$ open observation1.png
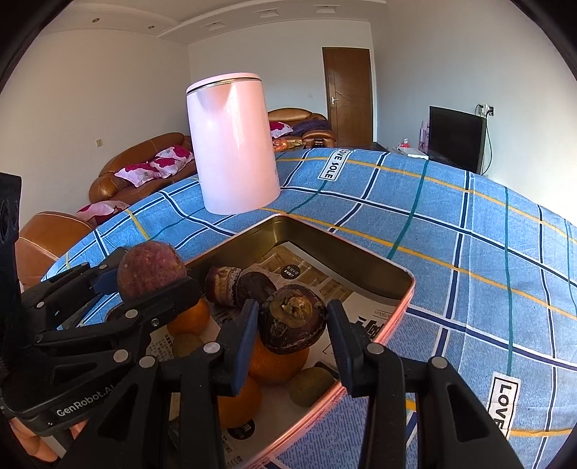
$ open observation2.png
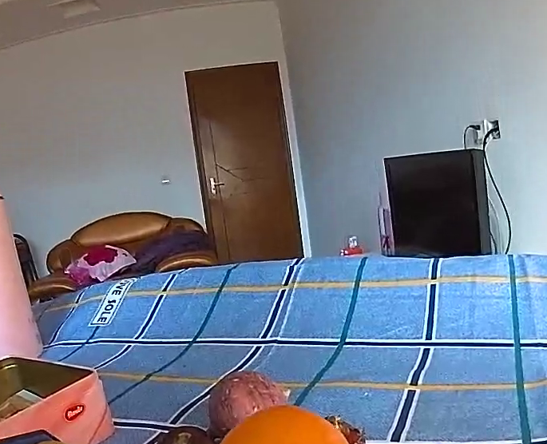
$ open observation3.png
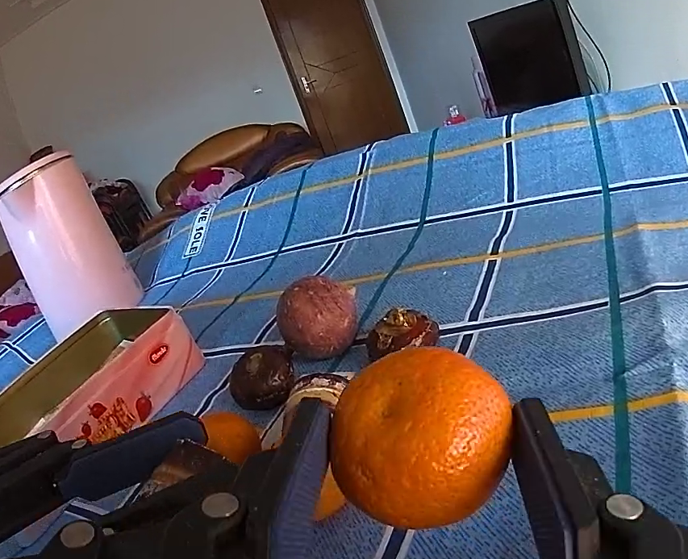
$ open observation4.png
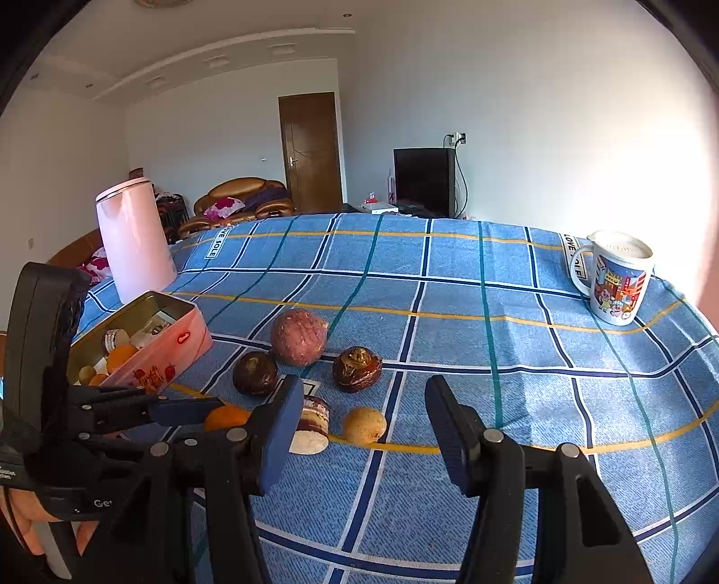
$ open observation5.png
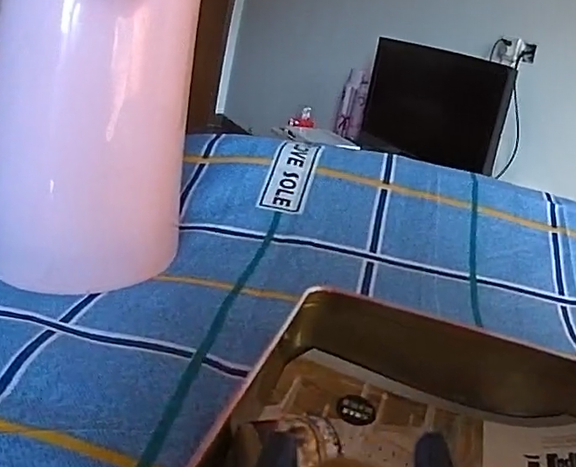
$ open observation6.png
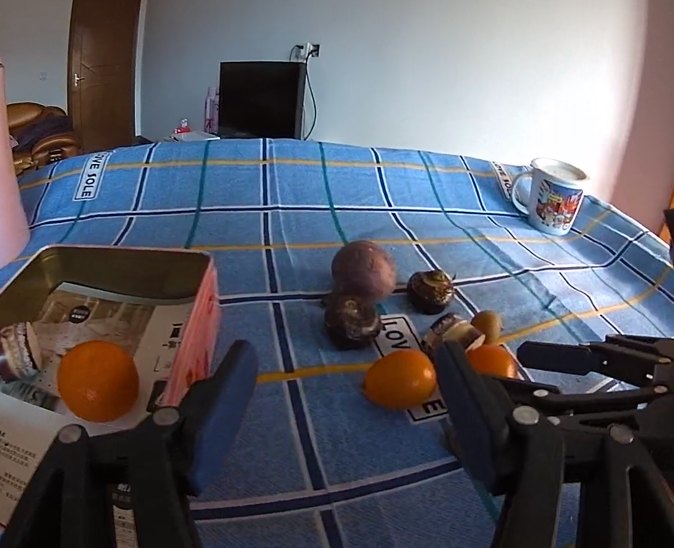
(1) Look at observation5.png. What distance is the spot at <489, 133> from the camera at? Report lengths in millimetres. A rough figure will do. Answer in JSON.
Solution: {"estimate_mm": 1589}
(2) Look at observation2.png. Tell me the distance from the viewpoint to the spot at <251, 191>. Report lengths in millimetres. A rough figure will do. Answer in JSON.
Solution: {"estimate_mm": 4676}
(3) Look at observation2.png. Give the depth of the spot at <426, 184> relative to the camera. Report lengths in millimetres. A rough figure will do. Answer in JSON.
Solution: {"estimate_mm": 1927}
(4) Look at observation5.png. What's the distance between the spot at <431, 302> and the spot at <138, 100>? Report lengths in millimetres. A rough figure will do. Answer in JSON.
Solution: {"estimate_mm": 225}
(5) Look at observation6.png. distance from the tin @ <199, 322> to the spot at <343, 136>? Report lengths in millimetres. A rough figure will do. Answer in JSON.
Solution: {"estimate_mm": 1597}
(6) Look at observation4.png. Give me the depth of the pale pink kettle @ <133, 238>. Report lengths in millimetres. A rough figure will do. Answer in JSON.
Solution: {"estimate_mm": 340}
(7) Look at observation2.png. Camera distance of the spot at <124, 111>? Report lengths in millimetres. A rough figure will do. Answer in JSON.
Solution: {"estimate_mm": 4354}
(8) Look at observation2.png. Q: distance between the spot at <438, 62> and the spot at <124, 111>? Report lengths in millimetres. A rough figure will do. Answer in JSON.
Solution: {"estimate_mm": 3148}
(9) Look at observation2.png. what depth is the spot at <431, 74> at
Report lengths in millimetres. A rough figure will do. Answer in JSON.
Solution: {"estimate_mm": 2073}
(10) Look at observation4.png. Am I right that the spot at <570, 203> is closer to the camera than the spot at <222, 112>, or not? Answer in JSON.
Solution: {"estimate": true}
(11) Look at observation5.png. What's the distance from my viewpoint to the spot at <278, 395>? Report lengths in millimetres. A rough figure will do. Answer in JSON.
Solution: {"estimate_mm": 230}
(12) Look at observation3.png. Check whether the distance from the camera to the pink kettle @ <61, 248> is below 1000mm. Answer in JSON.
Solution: {"estimate": true}
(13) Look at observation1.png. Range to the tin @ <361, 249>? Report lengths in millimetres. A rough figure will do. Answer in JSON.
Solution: {"estimate_mm": 166}
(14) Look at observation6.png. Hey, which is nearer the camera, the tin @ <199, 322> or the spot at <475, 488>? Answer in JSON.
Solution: {"estimate": "spot at <475, 488>"}
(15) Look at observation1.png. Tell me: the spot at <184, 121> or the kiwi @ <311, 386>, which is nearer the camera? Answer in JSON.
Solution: {"estimate": "kiwi @ <311, 386>"}
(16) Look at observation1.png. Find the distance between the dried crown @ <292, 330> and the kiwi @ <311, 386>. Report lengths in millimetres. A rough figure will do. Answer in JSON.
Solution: {"estimate_mm": 38}
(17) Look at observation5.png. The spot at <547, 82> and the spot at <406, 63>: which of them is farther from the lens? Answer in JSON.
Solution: {"estimate": "spot at <406, 63>"}
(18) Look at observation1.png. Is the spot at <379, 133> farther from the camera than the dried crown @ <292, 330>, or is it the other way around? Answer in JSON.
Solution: {"estimate": "spot at <379, 133>"}
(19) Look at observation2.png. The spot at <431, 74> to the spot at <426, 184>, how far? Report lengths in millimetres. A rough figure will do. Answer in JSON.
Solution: {"estimate_mm": 550}
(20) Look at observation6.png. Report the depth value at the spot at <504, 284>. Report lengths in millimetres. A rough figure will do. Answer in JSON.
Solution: {"estimate_mm": 310}
